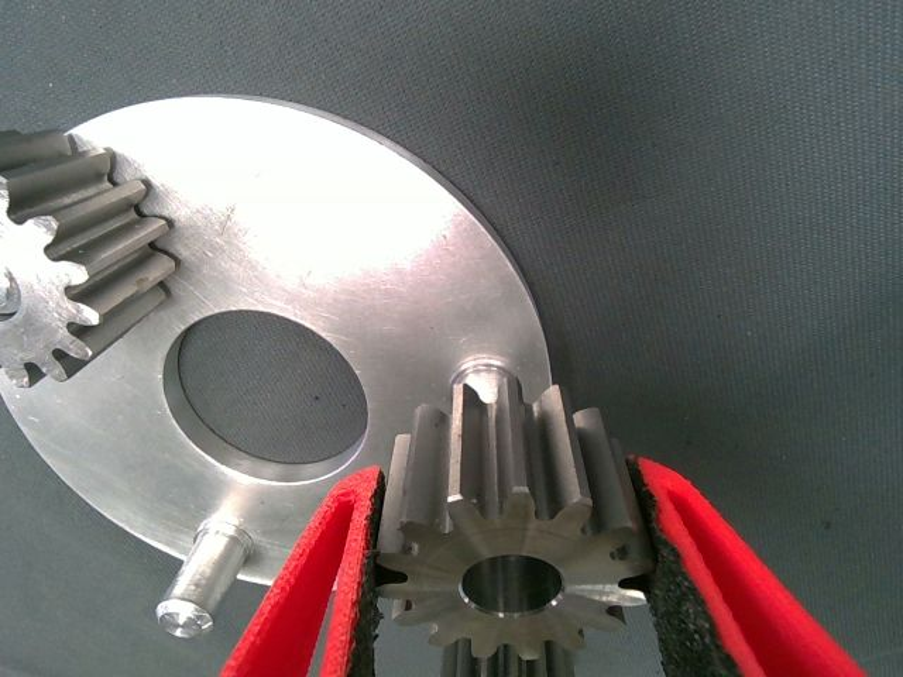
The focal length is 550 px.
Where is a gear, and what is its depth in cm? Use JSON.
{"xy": [82, 275], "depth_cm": 8.8}
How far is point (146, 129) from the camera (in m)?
0.10
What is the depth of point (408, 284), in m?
0.12
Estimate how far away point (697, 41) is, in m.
0.10
